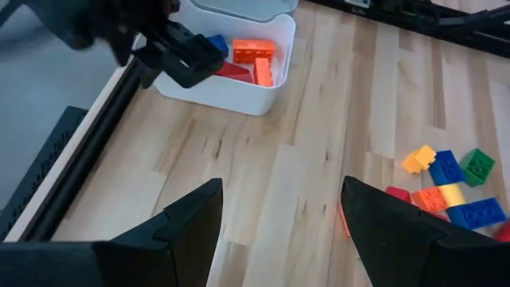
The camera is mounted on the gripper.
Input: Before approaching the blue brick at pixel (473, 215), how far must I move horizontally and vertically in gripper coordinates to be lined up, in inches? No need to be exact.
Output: The gripper should go 11 inches right and 6 inches down.
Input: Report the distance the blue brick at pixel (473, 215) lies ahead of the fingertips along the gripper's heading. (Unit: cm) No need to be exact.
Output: Around 19 centimeters to go.
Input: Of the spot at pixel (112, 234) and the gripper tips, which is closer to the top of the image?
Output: The gripper tips are nearer the top of the image than the spot at pixel (112, 234).
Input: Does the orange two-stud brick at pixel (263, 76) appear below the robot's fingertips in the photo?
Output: No.
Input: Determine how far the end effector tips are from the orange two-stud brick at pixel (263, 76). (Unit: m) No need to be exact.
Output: approx 0.30 meters
